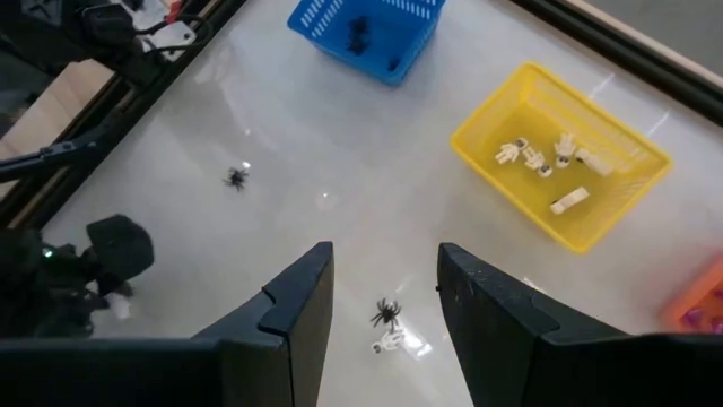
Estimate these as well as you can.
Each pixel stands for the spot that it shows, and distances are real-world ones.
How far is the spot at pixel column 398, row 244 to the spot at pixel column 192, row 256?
25.9cm
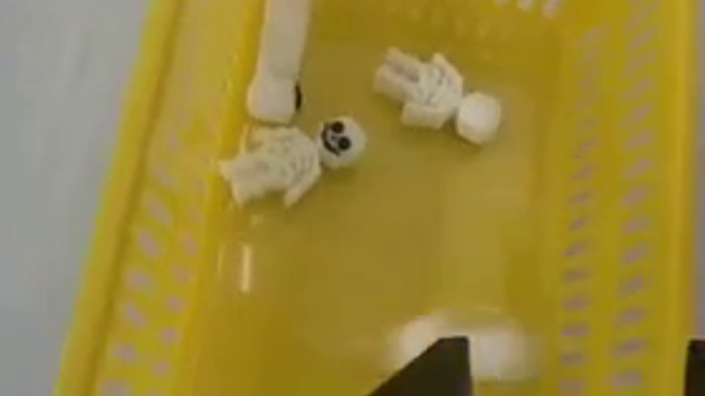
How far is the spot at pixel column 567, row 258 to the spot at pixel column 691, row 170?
4.7cm
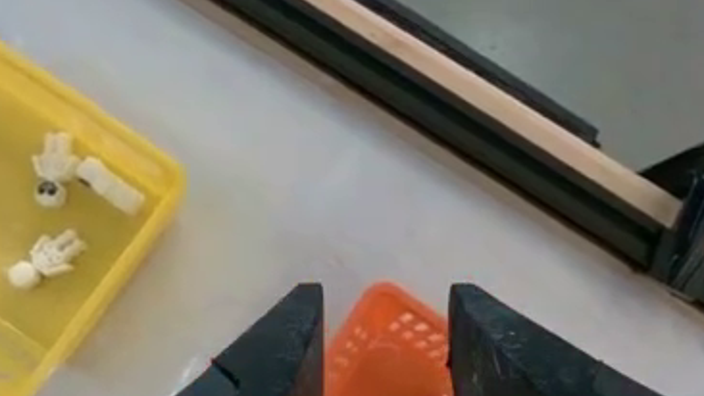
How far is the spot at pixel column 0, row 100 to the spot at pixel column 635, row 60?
125.6cm
